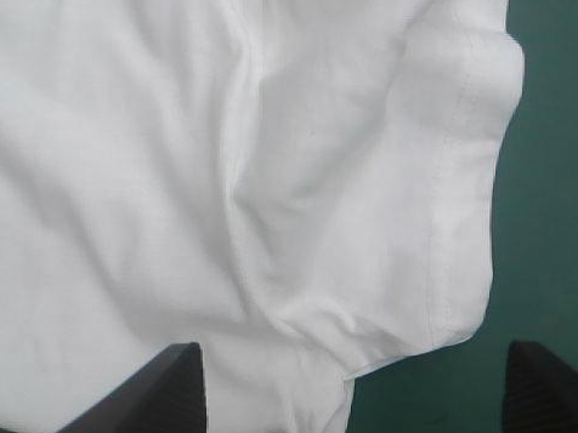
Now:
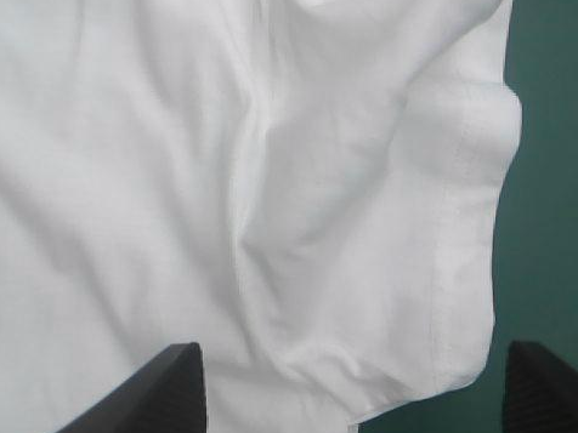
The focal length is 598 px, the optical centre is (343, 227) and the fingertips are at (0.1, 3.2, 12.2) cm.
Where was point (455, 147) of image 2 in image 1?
[455, 98]
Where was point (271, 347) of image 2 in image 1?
[265, 302]
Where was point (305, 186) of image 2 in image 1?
[298, 136]
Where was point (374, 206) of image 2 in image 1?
[371, 159]
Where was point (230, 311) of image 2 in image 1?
[222, 265]
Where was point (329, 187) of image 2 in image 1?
[324, 137]
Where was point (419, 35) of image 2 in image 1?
out of view
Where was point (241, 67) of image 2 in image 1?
[232, 14]
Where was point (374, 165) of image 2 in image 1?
[371, 115]
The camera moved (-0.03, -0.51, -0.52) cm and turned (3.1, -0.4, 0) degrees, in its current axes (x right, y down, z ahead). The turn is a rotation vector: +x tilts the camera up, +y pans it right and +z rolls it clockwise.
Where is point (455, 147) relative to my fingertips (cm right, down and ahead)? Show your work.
Match in image 1: (455, 98)
Lens distortion: small, but the point shifts too little to triangulate reliably
Depth ≈ 22.9 cm
Right of the camera = (x − centre x) × depth / focal length = (455 − 343) × 22.9 / 598 = 4.3 cm
Down from the camera = (y − centre y) × depth / focal length = (147 − 227) × 22.9 / 598 = -3.1 cm
Offset = (right, down, depth) − fingertips = (4.3, -3.1, 22.9) − (0.1, 3.2, 12.2) = (4.2, -6.3, 10.7) cm
Would closing now pinch that exact spot? no
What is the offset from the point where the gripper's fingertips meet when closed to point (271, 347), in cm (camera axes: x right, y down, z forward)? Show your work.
Match in image 1: (265, 302)
Lens distortion: small, but the point shifts too little to triangulate reliably
Depth ≈ 23.1 cm
Right of the camera = (x − centre x) × depth / focal length = (271 − 343) × 23.1 / 598 = -2.8 cm
Down from the camera = (y − centre y) × depth / focal length = (347 − 227) × 23.1 / 598 = 4.6 cm
Offset = (right, down, depth) − fingertips = (-2.8, 4.6, 23.1) − (0.1, 3.2, 12.2) = (-2.9, 1.4, 10.9) cm
Would closing now pinch that exact spot? no
